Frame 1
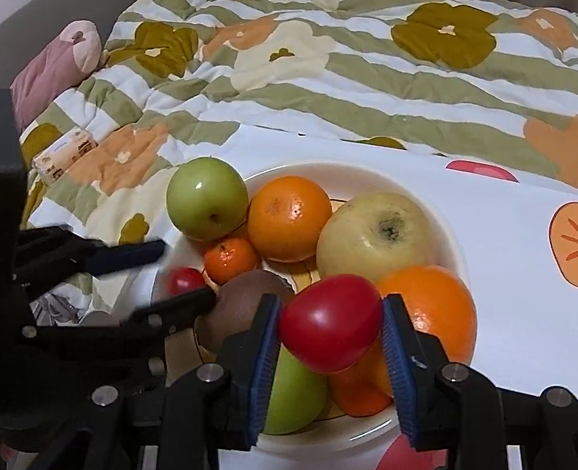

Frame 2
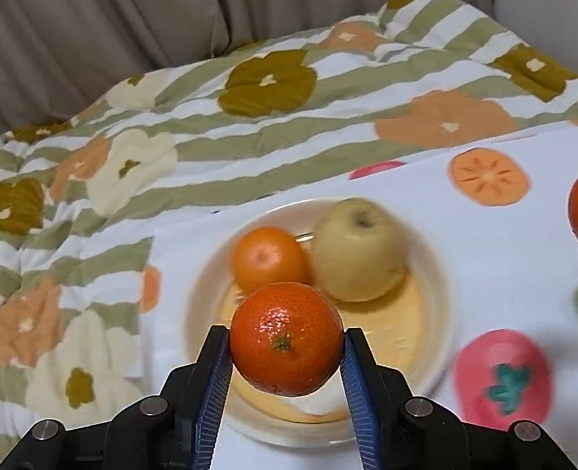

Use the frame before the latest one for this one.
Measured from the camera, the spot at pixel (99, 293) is 23.7 inches away.
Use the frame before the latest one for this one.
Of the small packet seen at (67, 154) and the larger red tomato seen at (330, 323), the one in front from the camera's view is the larger red tomato.
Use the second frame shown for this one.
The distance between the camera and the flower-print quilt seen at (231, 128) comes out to 32.4 inches.
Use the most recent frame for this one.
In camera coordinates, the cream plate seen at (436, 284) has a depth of 9.7 inches.
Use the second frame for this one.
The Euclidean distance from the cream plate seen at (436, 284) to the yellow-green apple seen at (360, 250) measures 2.5 inches.
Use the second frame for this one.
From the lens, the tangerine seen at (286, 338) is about 4.1 inches away.
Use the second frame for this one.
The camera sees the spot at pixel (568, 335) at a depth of 8.3 inches.
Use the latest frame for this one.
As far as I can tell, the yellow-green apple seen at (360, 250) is 9.2 inches from the camera.
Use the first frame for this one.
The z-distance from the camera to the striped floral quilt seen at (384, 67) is 26.0 inches.
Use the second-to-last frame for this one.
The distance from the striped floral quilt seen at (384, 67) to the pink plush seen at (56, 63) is 33.5 inches.
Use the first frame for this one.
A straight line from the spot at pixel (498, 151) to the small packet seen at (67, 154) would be 33.8 inches long.
